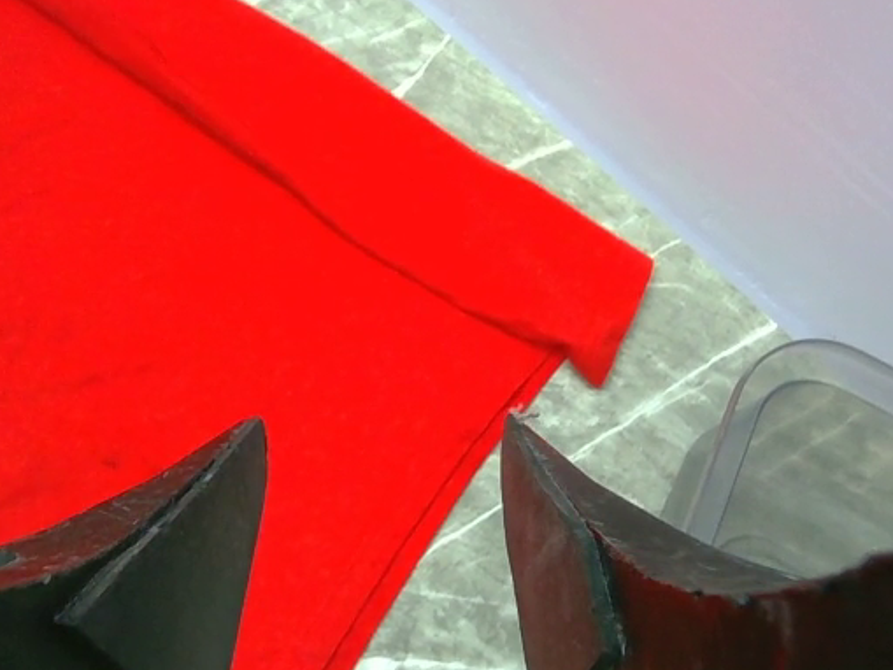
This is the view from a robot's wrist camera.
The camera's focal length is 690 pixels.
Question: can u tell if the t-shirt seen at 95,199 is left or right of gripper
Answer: It's left for the t-shirt seen at 95,199.

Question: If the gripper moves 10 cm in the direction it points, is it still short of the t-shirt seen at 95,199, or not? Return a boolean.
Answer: True

